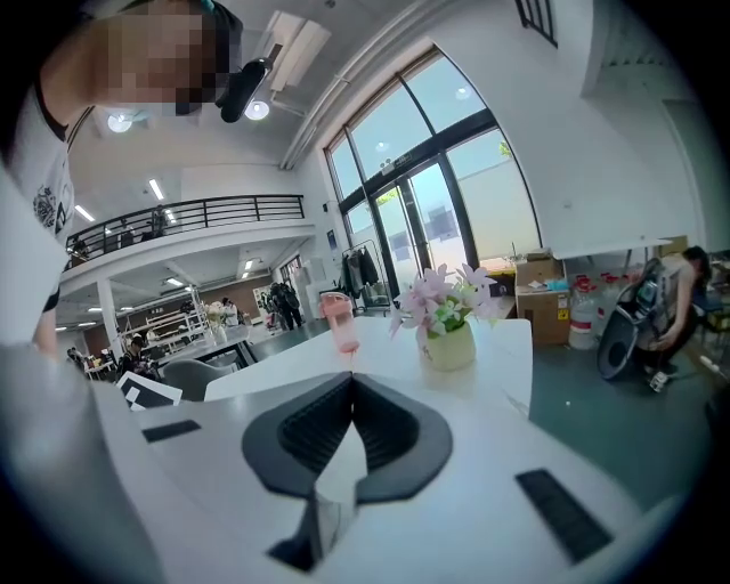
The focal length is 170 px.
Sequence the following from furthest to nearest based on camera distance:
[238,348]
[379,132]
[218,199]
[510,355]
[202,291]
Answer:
1. [202,291]
2. [218,199]
3. [379,132]
4. [238,348]
5. [510,355]

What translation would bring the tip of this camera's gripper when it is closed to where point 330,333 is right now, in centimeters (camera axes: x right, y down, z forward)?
(-9.7, 12.7, 61.1)

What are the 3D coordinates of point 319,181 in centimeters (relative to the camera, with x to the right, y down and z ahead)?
(-79.5, -250.2, 352.8)

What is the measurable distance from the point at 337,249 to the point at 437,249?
83.30 inches

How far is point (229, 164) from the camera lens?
309.7cm

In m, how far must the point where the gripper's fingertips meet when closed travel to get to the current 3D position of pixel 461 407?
0.218

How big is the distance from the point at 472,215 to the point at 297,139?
13.141ft

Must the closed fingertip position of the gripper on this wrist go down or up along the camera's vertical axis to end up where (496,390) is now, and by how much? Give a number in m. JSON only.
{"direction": "down", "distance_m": 0.098}

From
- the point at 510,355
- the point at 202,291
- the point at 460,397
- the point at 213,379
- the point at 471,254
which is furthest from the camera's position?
the point at 202,291

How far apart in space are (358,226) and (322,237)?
40.15 inches

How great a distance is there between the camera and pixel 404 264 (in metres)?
3.038

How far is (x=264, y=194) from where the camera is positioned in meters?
3.628

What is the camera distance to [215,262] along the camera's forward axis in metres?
3.877

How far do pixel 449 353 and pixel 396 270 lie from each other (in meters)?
3.034

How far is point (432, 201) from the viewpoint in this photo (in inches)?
91.89

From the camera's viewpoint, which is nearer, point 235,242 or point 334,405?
point 334,405

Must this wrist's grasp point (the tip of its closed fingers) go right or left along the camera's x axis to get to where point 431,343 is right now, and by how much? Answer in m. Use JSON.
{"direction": "right", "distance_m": 0.152}

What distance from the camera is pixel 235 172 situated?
10.498 feet

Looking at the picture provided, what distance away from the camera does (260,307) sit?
523.7cm

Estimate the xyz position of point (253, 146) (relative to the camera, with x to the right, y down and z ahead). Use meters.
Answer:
(-2.454, -3.525, 3.103)

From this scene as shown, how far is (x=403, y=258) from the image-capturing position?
3.027 m

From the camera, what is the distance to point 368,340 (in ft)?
1.807

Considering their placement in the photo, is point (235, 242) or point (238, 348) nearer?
point (238, 348)

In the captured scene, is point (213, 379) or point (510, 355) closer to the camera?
point (510, 355)

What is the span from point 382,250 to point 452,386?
3113 mm

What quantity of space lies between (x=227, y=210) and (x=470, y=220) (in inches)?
184.24

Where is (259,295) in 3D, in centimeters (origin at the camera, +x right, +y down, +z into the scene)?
(-317.1, 15.8, 533.8)
